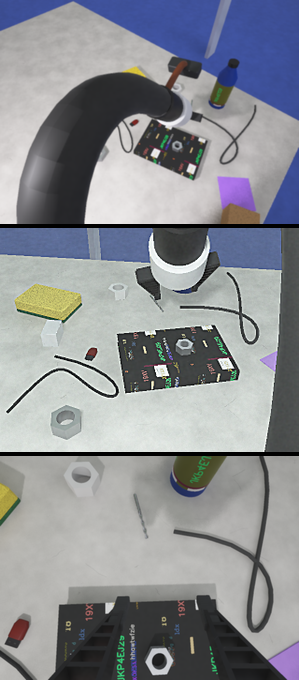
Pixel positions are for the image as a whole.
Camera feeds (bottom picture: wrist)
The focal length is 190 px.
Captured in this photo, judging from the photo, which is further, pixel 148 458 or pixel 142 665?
pixel 148 458

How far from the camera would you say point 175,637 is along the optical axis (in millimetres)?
224

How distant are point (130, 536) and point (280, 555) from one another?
0.221 metres

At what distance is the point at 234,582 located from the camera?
26.9 centimetres

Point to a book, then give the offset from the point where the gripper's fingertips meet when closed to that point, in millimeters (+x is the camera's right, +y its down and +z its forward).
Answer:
[142, 634], offset (-18, 51, 63)

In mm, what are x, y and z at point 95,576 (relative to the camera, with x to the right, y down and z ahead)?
(-69, 11, 248)

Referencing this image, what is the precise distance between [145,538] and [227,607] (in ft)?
0.474

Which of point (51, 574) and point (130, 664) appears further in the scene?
point (51, 574)

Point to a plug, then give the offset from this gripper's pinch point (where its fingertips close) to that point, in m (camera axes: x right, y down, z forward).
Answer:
(17, 633), offset (-0.158, 0.048, 0.060)

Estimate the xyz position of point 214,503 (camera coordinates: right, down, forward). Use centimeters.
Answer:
(9.8, -9.6, 29.2)

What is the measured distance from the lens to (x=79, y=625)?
0.215m

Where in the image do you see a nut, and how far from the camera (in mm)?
(164,665), 207 mm

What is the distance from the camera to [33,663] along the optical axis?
220mm

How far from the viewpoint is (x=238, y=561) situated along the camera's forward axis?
27.7 cm

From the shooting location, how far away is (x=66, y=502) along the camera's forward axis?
26.5 centimetres

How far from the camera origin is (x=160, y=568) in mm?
261

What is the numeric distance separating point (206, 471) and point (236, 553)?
0.119 metres

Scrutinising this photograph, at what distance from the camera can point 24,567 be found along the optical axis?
0.789 ft

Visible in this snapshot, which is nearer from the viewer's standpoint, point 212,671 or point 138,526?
point 212,671

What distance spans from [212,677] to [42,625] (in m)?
0.205
